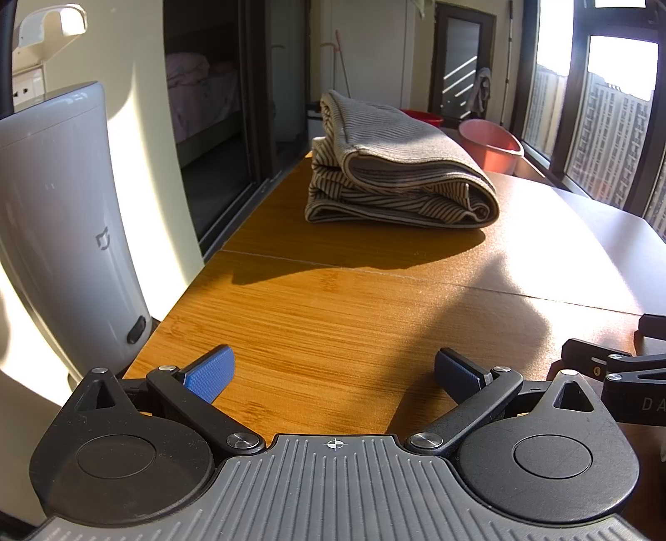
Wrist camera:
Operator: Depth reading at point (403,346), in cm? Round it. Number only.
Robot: 17
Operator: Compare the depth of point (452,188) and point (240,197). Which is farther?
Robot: point (240,197)
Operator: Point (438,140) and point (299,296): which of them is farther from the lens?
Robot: point (438,140)
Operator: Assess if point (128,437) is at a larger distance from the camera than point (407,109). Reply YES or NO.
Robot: NO
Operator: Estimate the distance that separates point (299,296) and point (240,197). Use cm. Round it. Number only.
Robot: 122
